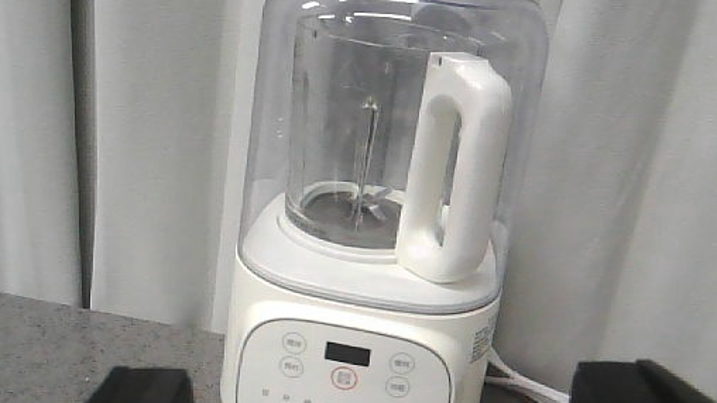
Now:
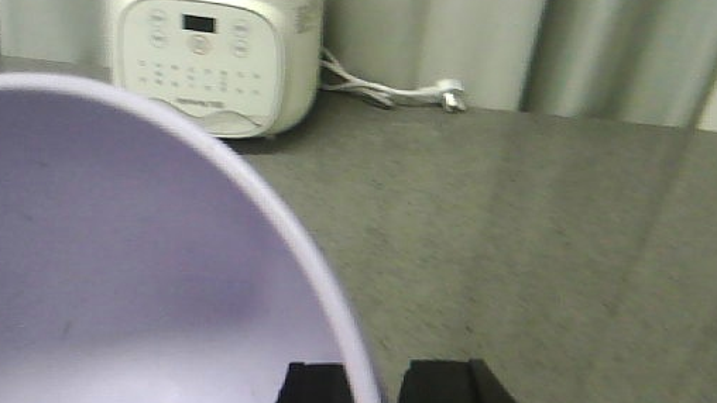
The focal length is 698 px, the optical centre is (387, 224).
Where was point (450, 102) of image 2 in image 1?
out of view
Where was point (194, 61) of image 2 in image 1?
[334, 397]
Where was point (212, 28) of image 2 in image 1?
[363, 361]
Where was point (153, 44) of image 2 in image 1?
[283, 372]
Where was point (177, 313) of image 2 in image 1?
out of view
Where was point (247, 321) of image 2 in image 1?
out of view
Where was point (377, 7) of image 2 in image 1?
[553, 291]
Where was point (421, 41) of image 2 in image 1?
[604, 332]
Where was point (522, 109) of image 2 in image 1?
out of view
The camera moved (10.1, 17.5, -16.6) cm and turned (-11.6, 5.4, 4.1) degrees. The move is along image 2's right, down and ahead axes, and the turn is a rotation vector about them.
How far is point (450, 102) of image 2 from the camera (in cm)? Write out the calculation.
Same point in image 1: out of view, so can't triangulate
Estimated depth ≈ 83.9 cm
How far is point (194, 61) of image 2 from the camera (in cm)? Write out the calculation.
Same point in image 1: (334, 397)
Lens distortion: small
Without the rotation = (334, 397) rotated by (11.6, -5.4, -4.1) degrees = (277, 259)
Disparity in y = 259 − 61 = 198 px
Pixels from centre = 259 − 224 = 35 px
Depth = (focal length × move down − pixels from centre × move ahead) / disparity = (698 × 17.5 − 35 × (-16.6)) / 198 = (12215 − (-581)) / 198 = 12796 / 198 = 64.6 cm
